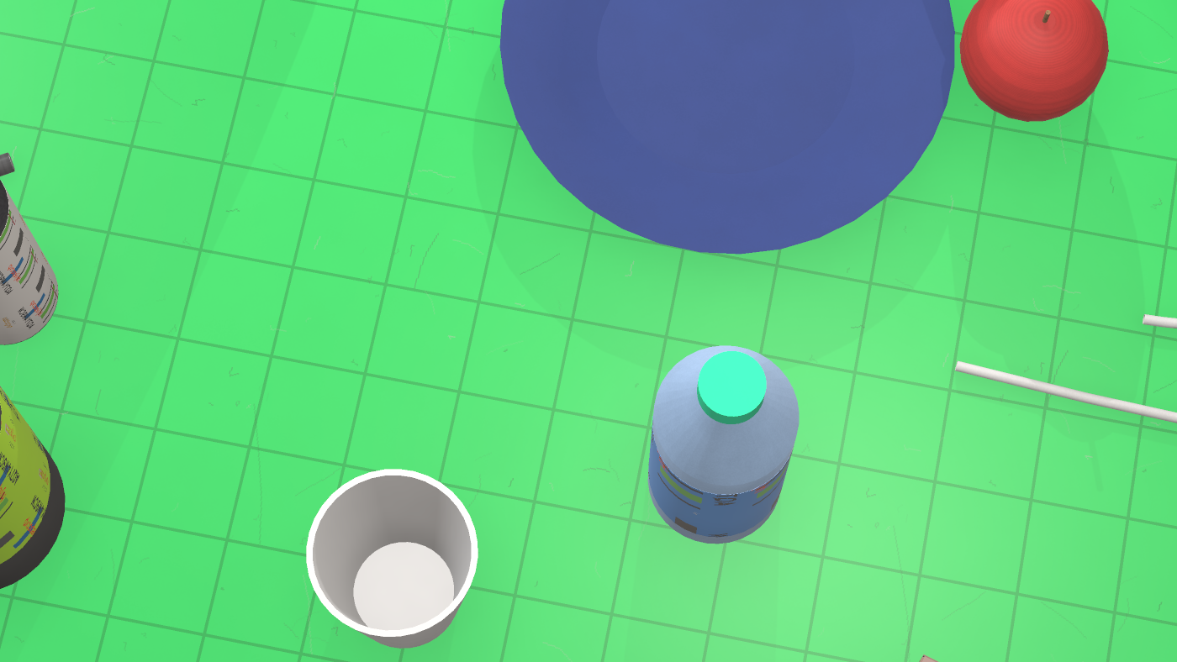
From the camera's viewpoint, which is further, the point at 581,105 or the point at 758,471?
the point at 581,105

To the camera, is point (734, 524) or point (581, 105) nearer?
point (734, 524)

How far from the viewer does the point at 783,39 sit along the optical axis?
1426 millimetres

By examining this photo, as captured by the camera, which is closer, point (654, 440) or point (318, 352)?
point (654, 440)

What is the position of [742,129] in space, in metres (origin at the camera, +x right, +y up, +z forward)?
(0.080, 0.104, 1.411)

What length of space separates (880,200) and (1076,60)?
0.119 m

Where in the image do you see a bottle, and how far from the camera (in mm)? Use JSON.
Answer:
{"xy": [721, 443], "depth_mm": 1220}

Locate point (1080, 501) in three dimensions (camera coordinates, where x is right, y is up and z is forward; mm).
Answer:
(244, -85, 1356)

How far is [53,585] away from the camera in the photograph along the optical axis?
52.86 inches

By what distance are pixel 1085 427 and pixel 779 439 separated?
0.690 feet

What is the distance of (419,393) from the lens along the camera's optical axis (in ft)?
4.502

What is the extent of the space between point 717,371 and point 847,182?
225 millimetres

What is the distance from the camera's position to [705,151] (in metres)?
1.407

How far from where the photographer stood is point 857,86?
1417 mm

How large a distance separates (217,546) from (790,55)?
389 mm

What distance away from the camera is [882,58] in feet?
4.651

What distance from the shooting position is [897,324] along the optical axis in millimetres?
1384

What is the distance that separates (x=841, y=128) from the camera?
1.409 m
